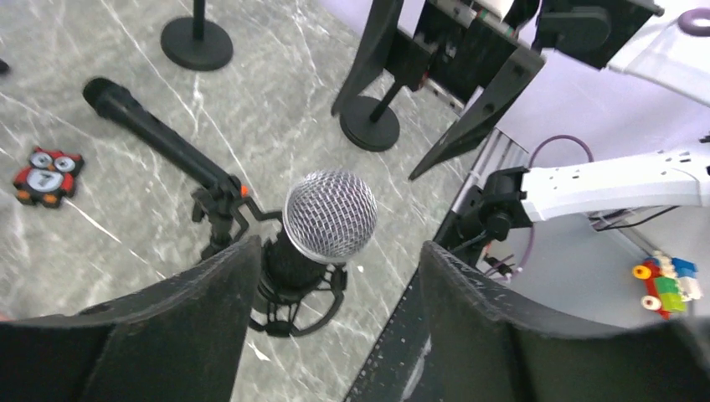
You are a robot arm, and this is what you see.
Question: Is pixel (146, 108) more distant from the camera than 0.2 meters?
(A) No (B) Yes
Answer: B

